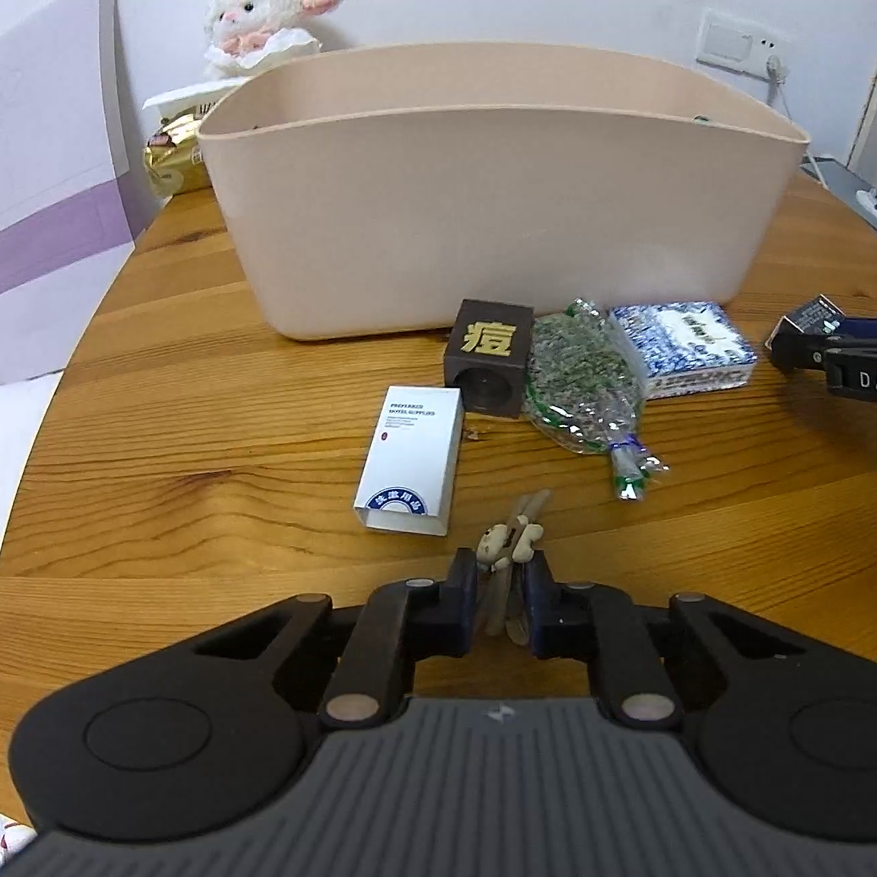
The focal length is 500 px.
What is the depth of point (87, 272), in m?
0.479
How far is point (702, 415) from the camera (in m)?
0.225
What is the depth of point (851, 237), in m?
0.386
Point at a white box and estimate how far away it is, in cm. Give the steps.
Pixel: (405, 488)
Edges: (369, 452), (455, 464)
Apparent size = √((455 - 369)² + (464 - 452)²) = 87 px
Real size ≈ 3.3 cm
Depth = focal length · real size / apparent size = 500 · 3.3 / 87 = 19.0 cm
